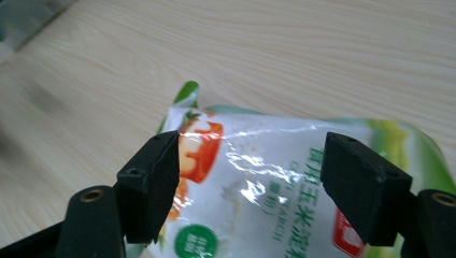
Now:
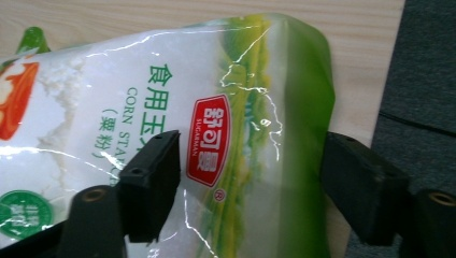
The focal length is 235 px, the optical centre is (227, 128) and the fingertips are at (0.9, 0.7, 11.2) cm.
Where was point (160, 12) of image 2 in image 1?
[285, 83]
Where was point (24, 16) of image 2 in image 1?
[158, 56]
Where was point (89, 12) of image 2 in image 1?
[218, 66]
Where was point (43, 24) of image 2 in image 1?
[175, 66]
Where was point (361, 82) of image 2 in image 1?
out of view
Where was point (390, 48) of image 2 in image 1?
out of view
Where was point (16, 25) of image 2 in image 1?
[151, 62]
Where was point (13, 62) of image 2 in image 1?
[197, 117]
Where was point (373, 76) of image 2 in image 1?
out of view
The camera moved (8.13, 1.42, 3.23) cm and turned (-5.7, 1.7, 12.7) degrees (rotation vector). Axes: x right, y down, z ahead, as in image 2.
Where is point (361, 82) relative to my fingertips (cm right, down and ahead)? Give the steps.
Match in image 1: out of view, so can't triangulate
Estimated depth ~ 12.6 cm
Right of the camera = (x - centre x) * depth / focal length = (361 - 227) * 12.6 / 235 = 7.2 cm
Down from the camera = (y - centre y) * depth / focal length = (82 - 128) * 12.6 / 235 = -2.5 cm
Offset = (right, down, depth) - fingertips = (7.2, -2.5, 12.6) - (0.9, 0.7, 11.2) = (6.3, -3.2, 1.4) cm
Between the fingers? no
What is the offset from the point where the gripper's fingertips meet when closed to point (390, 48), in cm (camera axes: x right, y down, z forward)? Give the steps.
Match in image 1: out of view, so can't triangulate
Estimated depth ~ 12.7 cm
Right of the camera = (x - centre x) * depth / focal length = (390 - 227) * 12.7 / 235 = 8.8 cm
Down from the camera = (y - centre y) * depth / focal length = (48 - 128) * 12.7 / 235 = -4.3 cm
Offset = (right, down, depth) - fingertips = (8.8, -4.3, 12.7) - (0.9, 0.7, 11.2) = (7.9, -5.0, 1.5) cm
Between the fingers? no
